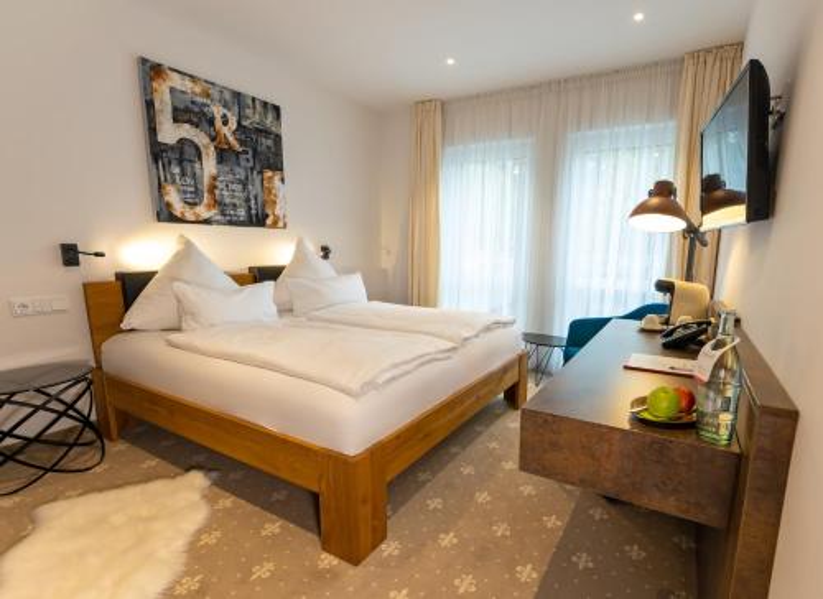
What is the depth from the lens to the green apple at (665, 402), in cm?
102.1
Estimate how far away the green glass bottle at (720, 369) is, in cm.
96.0
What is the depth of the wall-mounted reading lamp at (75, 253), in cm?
249.6
